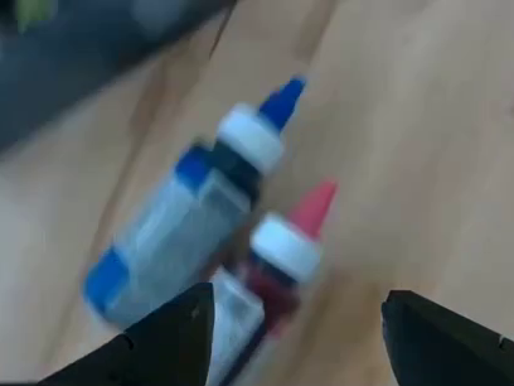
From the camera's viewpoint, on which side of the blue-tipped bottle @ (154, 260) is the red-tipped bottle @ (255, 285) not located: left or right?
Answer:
Left.
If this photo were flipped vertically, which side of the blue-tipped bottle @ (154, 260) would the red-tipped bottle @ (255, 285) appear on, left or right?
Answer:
Right.
